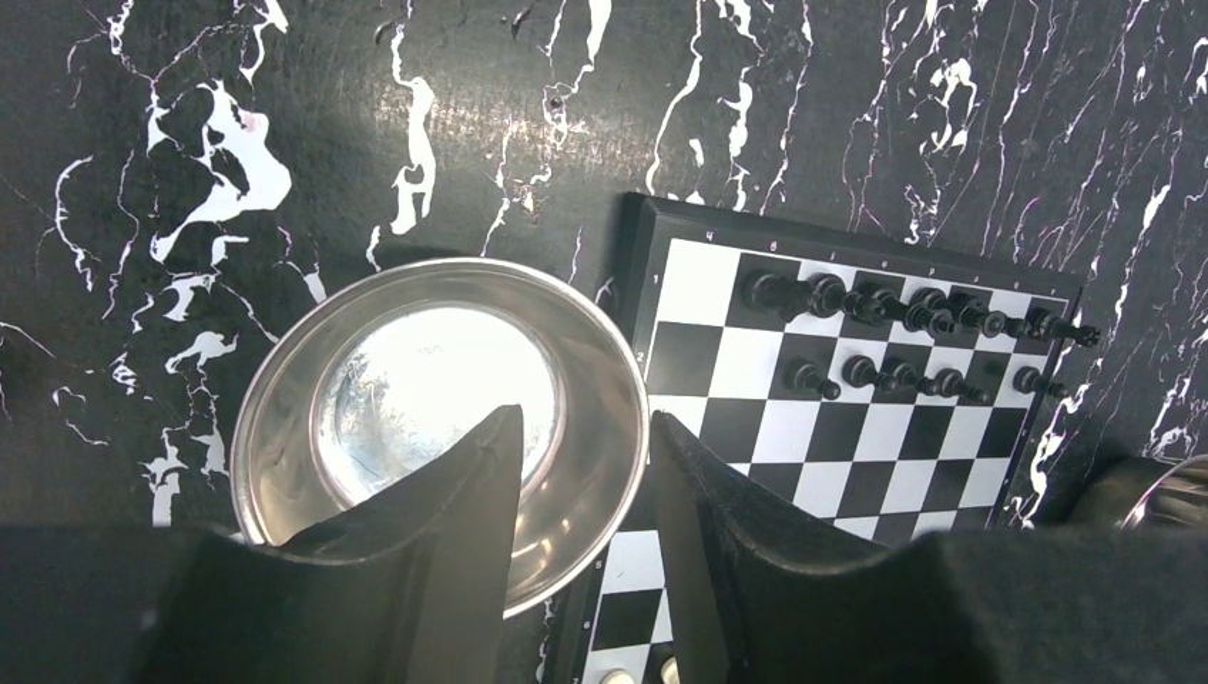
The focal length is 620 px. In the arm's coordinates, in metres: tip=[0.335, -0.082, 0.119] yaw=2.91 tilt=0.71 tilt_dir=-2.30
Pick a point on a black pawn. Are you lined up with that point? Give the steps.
Black pawn: pixel (802, 378)
Going straight down, the gripper lands at: (489, 332)
Offset right in the picture: about 0.140 m
Offset up in the picture: about -0.031 m
Picture right, in the arm's axes = (cos(yaw), sin(yaw)) = (cos(2.91), sin(2.91)) = (-0.973, 0.230)
Picture up, in the arm's axes = (-sin(yaw), cos(yaw)) = (-0.230, -0.973)
Move = offset right * picture right + offset up * picture up = 0.140 * (-0.973, 0.230) + (-0.031) * (-0.230, -0.973) = (-0.129, 0.062) m
Goal = tip + move = (0.335, -0.082) + (-0.129, 0.062) = (0.206, -0.020) m
Length of the move = sqrt((-0.129)^2 + 0.062^2) = 0.143 m
Lined up (within 0.02 m)? 0.143 >= 0.02, so no
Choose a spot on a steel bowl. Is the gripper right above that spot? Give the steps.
Steel bowl: pixel (455, 338)
Going straight down, the gripper lands at: (489, 332)
Offset right in the picture: about -0.013 m
Offset up in the picture: about -0.002 m
Picture right, in the arm's axes = (cos(yaw), sin(yaw)) = (cos(2.91), sin(2.91)) = (-0.973, 0.230)
Picture up, in the arm's axes = (-sin(yaw), cos(yaw)) = (-0.230, -0.973)
Move = offset right * picture right + offset up * picture up = -0.013 * (-0.973, 0.230) + (-0.002) * (-0.230, -0.973) = (0.013, -0.001) m
Goal = tip + move = (0.335, -0.082) + (0.013, -0.001) = (0.348, -0.083) m
Length of the move = sqrt(0.013^2 + (-0.001)^2) = 0.013 m
Lined up (within 0.02 m)? 0.013 < 0.02, so yes
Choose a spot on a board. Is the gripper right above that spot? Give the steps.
Board: pixel (891, 462)
Going straight down, the gripper lands at: (489, 332)
Offset right in the picture: about 0.208 m
Offset up in the picture: about -0.085 m
Picture right, in the arm's axes = (cos(yaw), sin(yaw)) = (cos(2.91), sin(2.91)) = (-0.973, 0.230)
Picture up, in the arm's axes = (-sin(yaw), cos(yaw)) = (-0.230, -0.973)
Move = offset right * picture right + offset up * picture up = 0.208 * (-0.973, 0.230) + (-0.085) * (-0.230, -0.973) = (-0.183, 0.131) m
Goal = tip + move = (0.335, -0.082) + (-0.183, 0.131) = (0.152, 0.049) m
Length of the move = sqrt((-0.183)^2 + 0.131^2) = 0.225 m
Lined up (within 0.02 m)? 0.225 >= 0.02, so no
